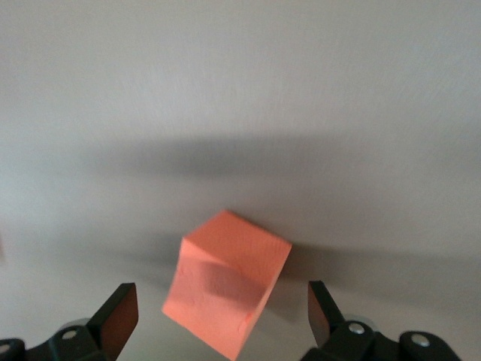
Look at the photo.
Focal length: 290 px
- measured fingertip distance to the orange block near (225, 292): 0.010 m.
